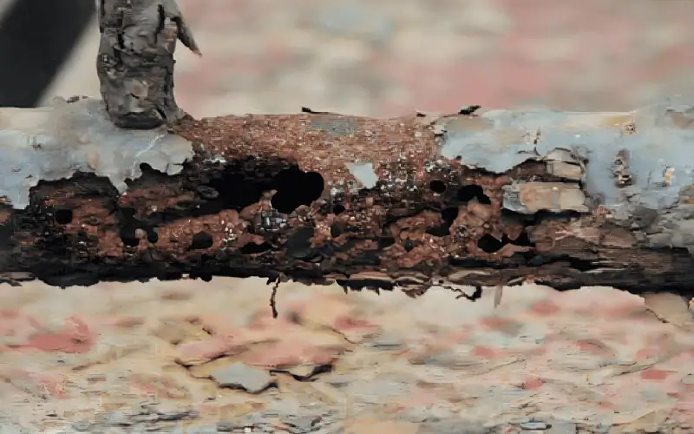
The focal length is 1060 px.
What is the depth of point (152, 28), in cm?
27.6
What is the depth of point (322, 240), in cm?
27.6
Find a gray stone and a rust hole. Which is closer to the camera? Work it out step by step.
Gray stone: at (244, 378), depth ~ 40.0 cm
Rust hole: at (296, 189), depth ~ 28.3 cm
Compare the depths: 28.3 < 40.0
Answer: rust hole
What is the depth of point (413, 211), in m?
0.276
